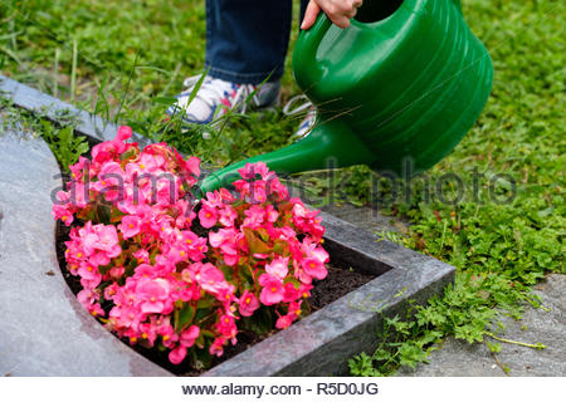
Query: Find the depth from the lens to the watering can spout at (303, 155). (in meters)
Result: 1.549
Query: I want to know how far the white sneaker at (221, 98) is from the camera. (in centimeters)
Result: 195.9
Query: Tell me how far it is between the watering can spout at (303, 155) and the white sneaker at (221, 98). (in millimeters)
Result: 462
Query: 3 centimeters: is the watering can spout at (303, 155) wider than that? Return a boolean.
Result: True
